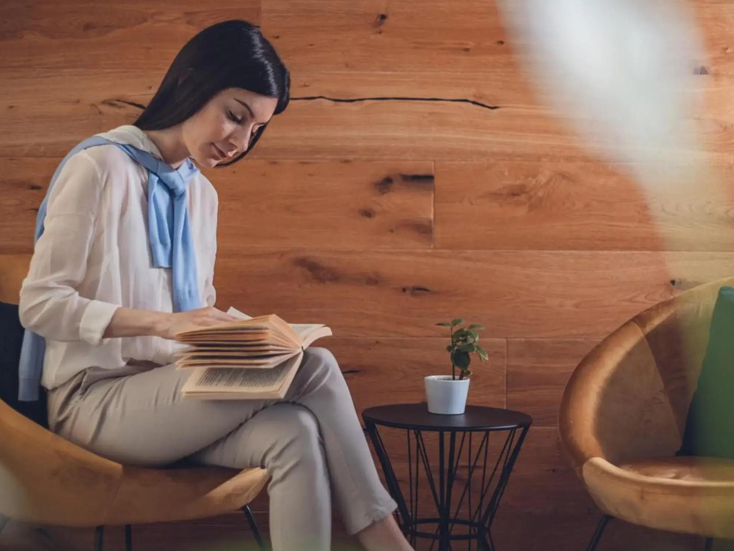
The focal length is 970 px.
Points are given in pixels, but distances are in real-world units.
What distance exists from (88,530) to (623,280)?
1.45 metres

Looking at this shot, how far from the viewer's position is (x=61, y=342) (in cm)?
184

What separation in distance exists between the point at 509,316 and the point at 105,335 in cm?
107

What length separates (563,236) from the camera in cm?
244

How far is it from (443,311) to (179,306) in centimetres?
74

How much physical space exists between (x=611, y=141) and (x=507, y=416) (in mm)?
793

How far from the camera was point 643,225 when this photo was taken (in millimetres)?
2432

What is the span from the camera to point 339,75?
2.42 m

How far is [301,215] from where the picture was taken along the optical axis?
244 cm

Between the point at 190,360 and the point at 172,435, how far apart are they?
0.51 feet

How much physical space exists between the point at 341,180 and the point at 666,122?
830 millimetres

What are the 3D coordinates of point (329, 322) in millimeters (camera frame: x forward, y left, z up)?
(2443, 94, -116)

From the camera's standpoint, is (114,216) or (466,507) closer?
(114,216)

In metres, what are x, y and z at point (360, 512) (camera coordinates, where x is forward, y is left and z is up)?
(1.75, 0.01, -0.42)

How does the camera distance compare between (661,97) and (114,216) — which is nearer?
(114,216)

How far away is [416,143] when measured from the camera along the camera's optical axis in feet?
7.97

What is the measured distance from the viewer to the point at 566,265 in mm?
2438

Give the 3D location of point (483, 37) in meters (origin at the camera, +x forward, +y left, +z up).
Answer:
(2.42, -0.29, 0.60)

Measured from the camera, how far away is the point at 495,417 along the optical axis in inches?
80.7

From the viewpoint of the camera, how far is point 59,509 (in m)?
1.73

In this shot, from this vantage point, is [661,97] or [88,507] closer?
[88,507]
